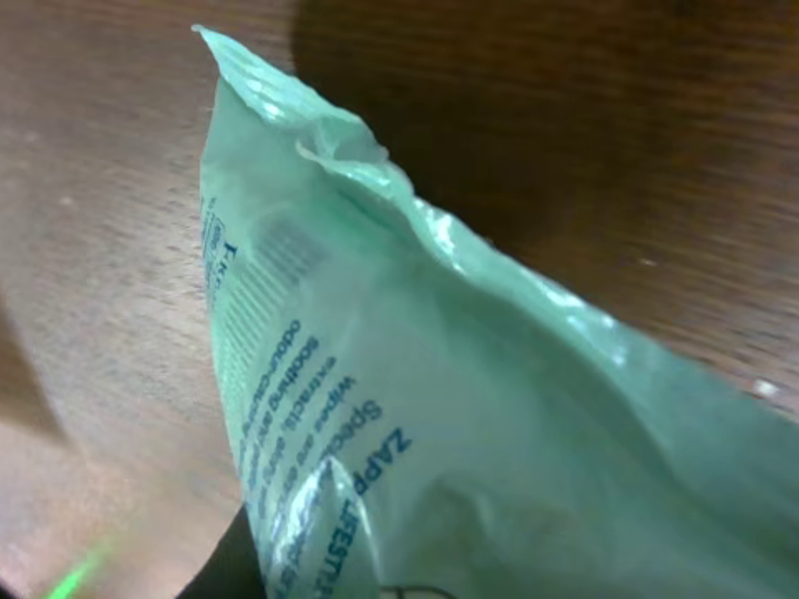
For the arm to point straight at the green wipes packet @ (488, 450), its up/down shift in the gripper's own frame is 3.3 cm up.
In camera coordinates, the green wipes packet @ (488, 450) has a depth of 5.7 cm.
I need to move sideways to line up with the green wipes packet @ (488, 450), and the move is 1.5 cm to the right.
